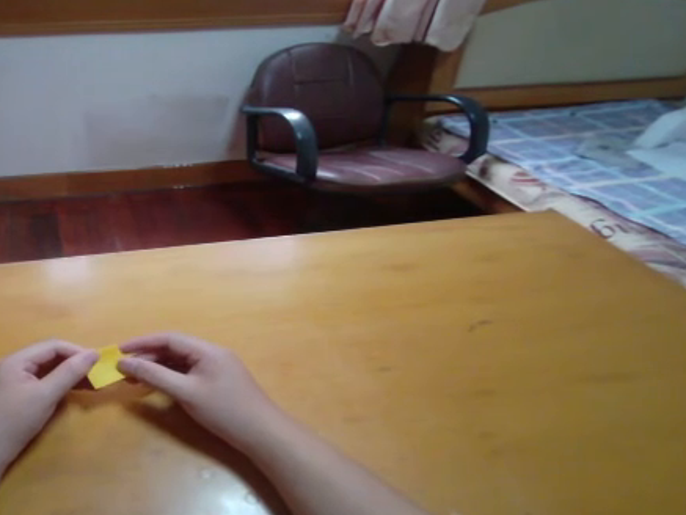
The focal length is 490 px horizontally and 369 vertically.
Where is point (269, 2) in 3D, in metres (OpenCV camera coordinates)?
(-0.214, -1.010, 1.539)

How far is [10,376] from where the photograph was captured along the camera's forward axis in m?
0.291

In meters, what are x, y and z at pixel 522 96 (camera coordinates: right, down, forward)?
(0.541, -0.710, 2.046)

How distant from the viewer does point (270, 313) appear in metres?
0.539

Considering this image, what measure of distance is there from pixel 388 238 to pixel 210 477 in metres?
0.455

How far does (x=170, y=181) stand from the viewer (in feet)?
6.179

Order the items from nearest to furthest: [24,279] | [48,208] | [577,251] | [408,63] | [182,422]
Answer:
1. [182,422]
2. [24,279]
3. [577,251]
4. [48,208]
5. [408,63]

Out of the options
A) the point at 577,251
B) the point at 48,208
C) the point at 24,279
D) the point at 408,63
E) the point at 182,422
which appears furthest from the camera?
the point at 408,63

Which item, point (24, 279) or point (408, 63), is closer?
point (24, 279)

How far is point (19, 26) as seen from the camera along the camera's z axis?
1.222 meters

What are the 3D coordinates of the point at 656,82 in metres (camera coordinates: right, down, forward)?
(0.991, -0.803, 2.321)

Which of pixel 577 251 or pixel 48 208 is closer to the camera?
pixel 577 251

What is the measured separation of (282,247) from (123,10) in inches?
51.02

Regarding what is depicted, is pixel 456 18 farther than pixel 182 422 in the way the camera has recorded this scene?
Yes

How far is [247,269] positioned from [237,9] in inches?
54.43

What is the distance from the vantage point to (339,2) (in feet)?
5.454

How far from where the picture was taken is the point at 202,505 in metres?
0.341

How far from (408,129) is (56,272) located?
1.619 metres

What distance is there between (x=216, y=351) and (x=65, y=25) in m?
1.532

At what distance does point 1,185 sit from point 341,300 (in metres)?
1.593

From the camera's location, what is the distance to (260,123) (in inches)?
60.74

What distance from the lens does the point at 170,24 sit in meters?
1.454

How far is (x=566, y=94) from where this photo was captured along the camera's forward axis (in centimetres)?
215.4
